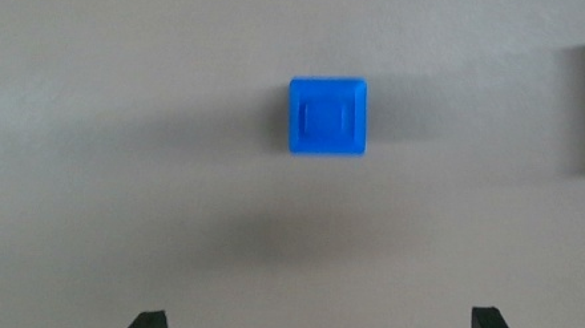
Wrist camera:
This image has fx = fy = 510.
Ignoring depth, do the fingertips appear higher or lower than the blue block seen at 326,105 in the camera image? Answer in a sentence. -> The fingertips are lower in the camera image.
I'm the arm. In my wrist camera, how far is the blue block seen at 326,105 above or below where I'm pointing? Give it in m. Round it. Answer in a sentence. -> From the hand camera's perspective, the blue block seen at 326,105 is offset from the gripper centerline by 0.05 meters up.
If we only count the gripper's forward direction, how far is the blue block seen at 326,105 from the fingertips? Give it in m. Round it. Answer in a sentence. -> Moving straight along its axis, the tool tip reaches the level of the blue block seen at 326,105 after 0.15 meters.
